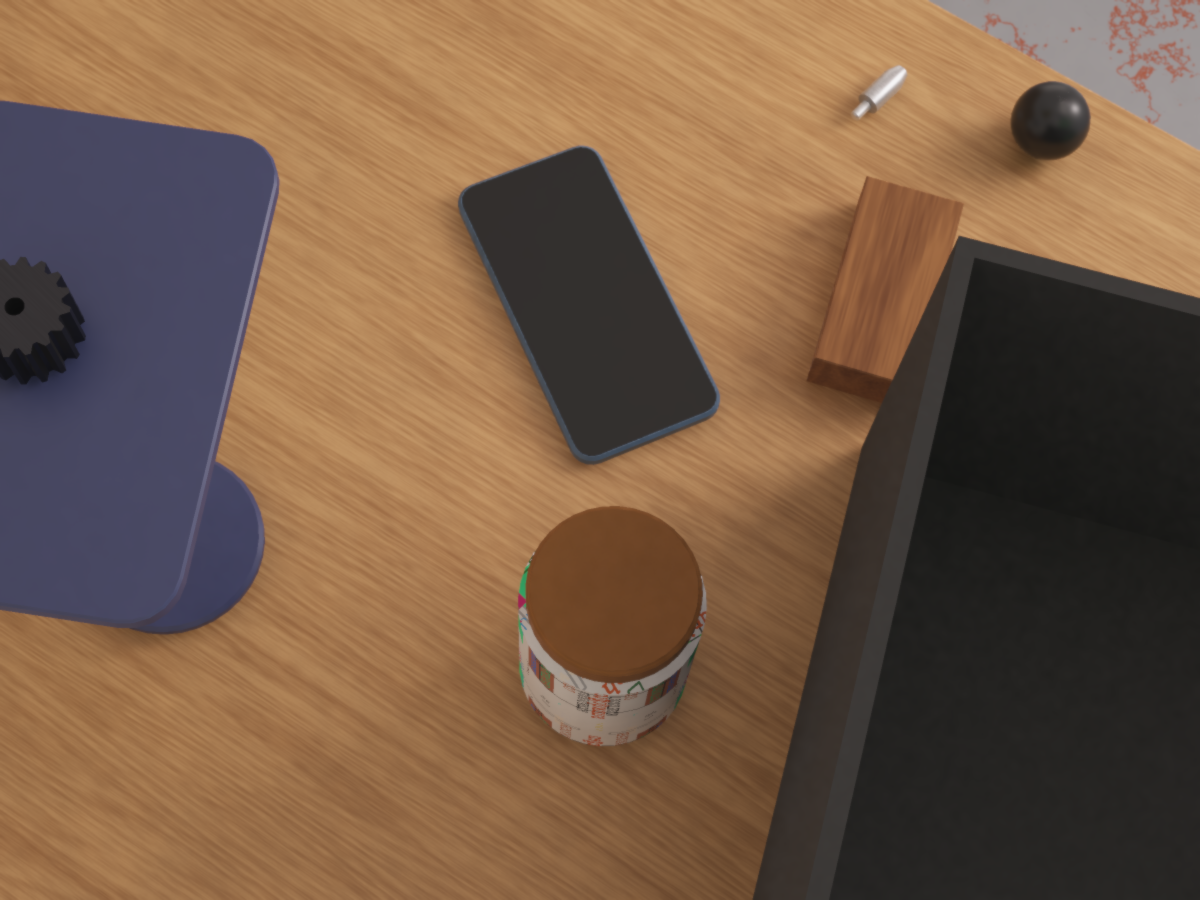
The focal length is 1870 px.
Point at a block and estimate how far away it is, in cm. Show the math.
Location: (882, 286)
Opposite edges: (856, 394), (914, 190)
Apparent size = sqrt((914 - 856)^2 + (394 - 190)^2) = 212 px
Physical size ≈ 10.7 cm
Depth = focal length * physical size / apparent size = 1870 * 10.7 / 212 = 94.4 cm
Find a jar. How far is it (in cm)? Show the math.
Location: (609, 624)
Opposite edges: (519, 626), (703, 626)
Apparent size = 703 - 519 = 184 px
Physical size ≈ 7.5 cm
Depth = focal length * physical size / apparent size = 1870 * 7.5 / 184 = 76.2 cm
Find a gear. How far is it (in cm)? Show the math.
Location: (36, 321)
Opposite edges: (42, 382), (43, 262)
Apparent size = sqrt((43 - 42)^2 + (382 - 262)^2) = 120 px
Physical size ≈ 4.2 cm
Depth = focal length * physical size / apparent size = 1870 * 4.2 / 120 = 65.5 cm
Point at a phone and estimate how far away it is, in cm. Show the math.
Location: (588, 305)
Opposite edges: (517, 335), (657, 270)
Apparent size = sqrt((657 - 517)^2 + (335 - 270)^2) = 154 px
Physical size ≈ 7.8 cm
Depth = focal length * physical size / apparent size = 1870 * 7.8 / 154 = 94.7 cm
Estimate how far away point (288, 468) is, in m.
0.89
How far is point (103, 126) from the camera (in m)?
0.70
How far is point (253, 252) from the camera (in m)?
0.68
